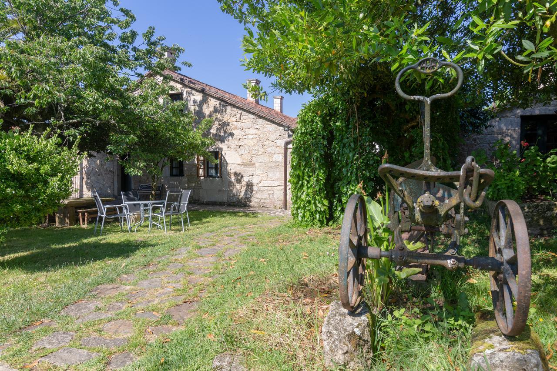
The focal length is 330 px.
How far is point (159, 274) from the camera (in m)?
4.238
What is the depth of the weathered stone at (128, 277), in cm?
410.9
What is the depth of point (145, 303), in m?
3.266
